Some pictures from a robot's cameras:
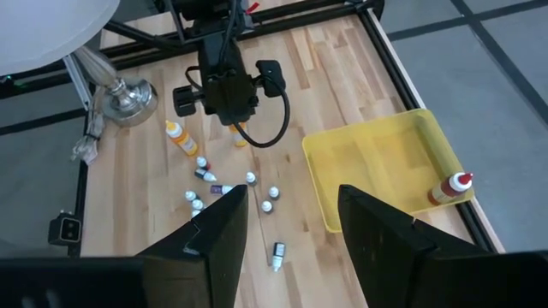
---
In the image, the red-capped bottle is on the right.
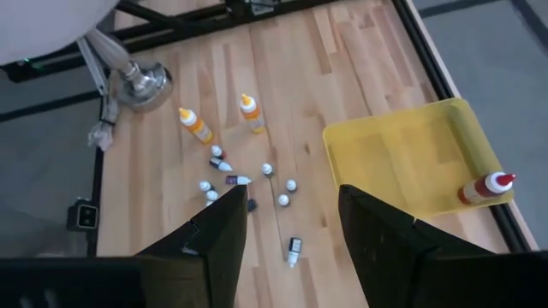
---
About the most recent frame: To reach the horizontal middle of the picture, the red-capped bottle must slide left.
